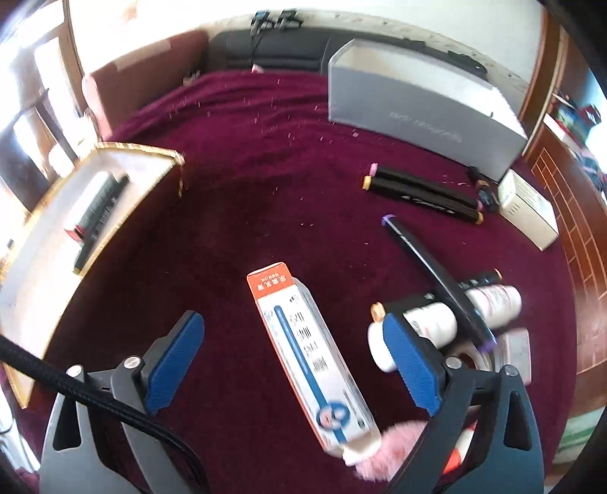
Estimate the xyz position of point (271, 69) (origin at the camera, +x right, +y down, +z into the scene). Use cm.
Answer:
(-11.3, -102.2, 104.0)

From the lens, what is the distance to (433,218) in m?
0.201

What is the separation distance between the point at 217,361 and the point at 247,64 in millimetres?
1495

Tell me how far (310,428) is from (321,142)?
290 millimetres

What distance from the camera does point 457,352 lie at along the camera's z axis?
118 mm

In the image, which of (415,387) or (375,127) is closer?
(415,387)

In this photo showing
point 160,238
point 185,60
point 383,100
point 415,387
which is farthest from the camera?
point 185,60

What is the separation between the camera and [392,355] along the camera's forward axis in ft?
0.298

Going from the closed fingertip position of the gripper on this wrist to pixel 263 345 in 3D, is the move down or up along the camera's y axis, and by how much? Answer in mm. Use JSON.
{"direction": "down", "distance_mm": 27}

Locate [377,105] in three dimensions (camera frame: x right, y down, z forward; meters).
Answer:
(0.110, -0.184, 0.244)

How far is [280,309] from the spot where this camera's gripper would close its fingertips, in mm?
12

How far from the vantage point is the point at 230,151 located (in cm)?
26.4

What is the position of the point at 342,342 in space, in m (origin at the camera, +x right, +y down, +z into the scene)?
(0.033, 0.061, 0.145)

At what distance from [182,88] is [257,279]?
57.5cm

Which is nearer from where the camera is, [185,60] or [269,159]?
[269,159]

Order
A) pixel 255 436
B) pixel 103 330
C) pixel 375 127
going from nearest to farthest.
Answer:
pixel 255 436
pixel 103 330
pixel 375 127

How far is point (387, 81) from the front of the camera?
0.206m

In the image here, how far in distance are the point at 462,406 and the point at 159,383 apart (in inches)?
3.86

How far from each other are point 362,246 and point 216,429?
0.175 m

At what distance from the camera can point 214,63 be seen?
1.077 meters

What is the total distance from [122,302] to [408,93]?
368 millimetres

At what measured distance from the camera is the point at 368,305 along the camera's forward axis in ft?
0.518

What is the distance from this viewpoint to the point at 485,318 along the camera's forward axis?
11.7cm

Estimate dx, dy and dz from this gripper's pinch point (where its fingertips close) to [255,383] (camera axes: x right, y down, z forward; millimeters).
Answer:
(-24, 49, 2)

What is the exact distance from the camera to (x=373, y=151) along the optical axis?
0.853ft

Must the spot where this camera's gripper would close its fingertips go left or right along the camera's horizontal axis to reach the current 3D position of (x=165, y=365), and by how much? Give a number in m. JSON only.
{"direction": "left", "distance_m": 0.047}

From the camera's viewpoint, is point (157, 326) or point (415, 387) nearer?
point (415, 387)
